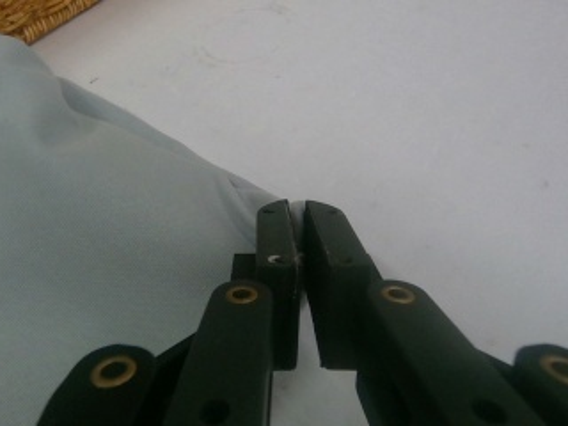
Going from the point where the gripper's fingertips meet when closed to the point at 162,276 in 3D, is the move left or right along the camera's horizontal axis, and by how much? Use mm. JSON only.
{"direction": "left", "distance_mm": 41}

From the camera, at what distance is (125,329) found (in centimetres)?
10.9

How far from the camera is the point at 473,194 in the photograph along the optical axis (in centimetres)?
13.8

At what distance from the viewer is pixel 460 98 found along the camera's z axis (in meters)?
0.16

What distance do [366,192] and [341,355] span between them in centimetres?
7.7

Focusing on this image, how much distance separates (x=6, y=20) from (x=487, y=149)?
26.4 cm

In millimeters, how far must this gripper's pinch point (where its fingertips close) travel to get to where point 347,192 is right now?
40

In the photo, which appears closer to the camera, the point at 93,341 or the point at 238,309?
the point at 238,309

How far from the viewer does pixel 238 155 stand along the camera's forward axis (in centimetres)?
16.2

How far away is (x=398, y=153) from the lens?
0.15 metres

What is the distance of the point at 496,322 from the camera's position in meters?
0.11

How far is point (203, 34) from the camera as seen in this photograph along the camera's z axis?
21.7 cm

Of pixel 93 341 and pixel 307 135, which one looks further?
pixel 307 135

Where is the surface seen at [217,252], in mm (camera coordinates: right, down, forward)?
(-21, 13, 123)

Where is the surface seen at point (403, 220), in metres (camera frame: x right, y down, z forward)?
(0.041, 0.003, 0.135)

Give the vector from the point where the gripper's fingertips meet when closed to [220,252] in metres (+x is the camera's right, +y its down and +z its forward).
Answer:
(-0.023, 0.006, 0.010)

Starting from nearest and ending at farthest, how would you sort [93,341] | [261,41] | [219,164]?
[93,341], [219,164], [261,41]

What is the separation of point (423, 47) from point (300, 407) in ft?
0.54

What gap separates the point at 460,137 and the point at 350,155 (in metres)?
0.04

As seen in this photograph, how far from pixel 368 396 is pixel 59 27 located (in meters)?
0.29

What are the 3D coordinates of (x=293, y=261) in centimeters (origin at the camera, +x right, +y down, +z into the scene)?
(0.2, 1.0, 7.8)

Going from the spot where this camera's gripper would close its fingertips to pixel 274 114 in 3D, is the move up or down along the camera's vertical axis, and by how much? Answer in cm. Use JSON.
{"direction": "up", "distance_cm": 5.0}

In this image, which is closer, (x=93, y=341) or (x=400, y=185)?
(x=93, y=341)

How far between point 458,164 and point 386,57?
0.07 metres

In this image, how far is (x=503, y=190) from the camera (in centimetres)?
13.7

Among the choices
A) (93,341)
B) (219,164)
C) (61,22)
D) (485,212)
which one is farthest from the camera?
(61,22)

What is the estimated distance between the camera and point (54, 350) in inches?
4.21
